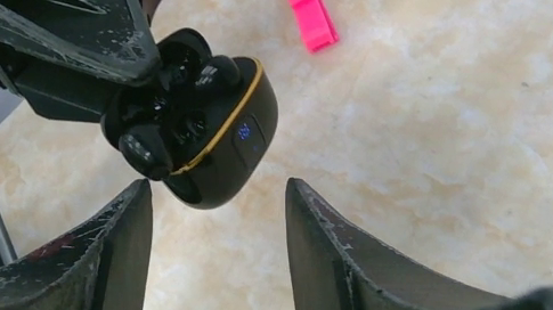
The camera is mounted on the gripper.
> the tiny black earbud seen at (143, 147), width
[inches]
0.5 inches
> How far is the tiny black earbud seen at (143, 147) from where the picture was taken?
(1) 3.4 inches (2) 10.7 inches (3) 6.0 inches (4) 18.9 inches
(3)
